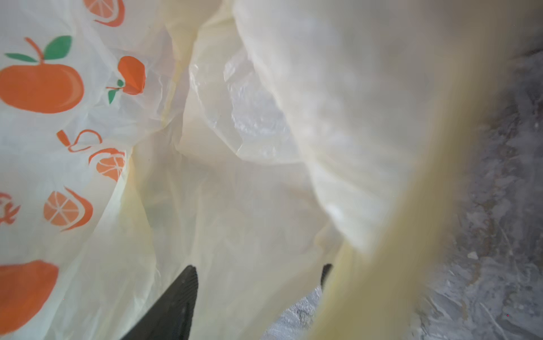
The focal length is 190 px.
Which is the more faraway one, the surface at <448, 170> or the surface at <325, 281>?
the surface at <448, 170>
Which is the more faraway one, the surface at <473, 191> or the surface at <338, 328>?
the surface at <473, 191>
Tell me the distance from the camera to the surface at <410, 314>.
approx. 182 mm
Tell me how far it is between the surface at <465, 144> and the surface at <427, 318>.
approx. 156 mm
How far does the surface at <465, 144> lie from the point of view of this shot?
approx. 182 mm
